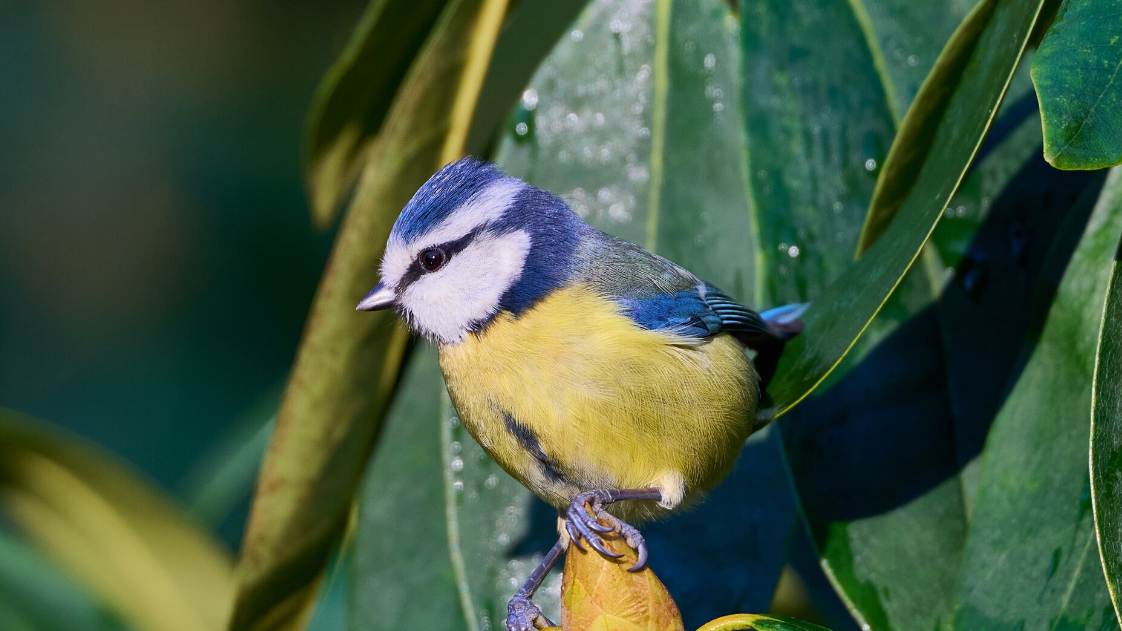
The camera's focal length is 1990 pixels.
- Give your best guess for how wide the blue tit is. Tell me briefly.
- Close to 43 mm.
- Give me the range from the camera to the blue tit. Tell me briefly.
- Estimated at 314 mm.
